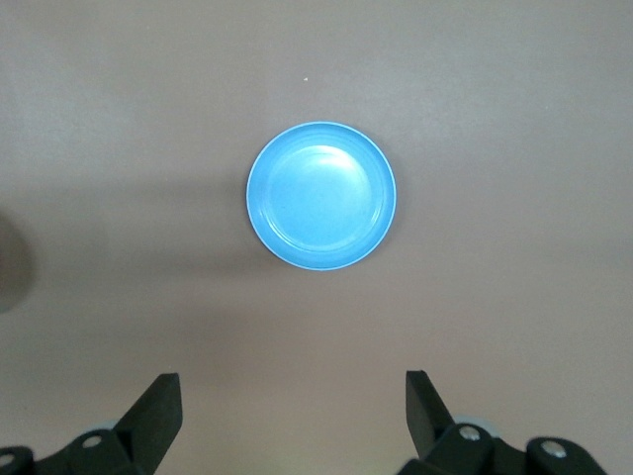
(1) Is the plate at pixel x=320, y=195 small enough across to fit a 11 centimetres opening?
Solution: No.
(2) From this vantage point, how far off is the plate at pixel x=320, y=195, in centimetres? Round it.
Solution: 52
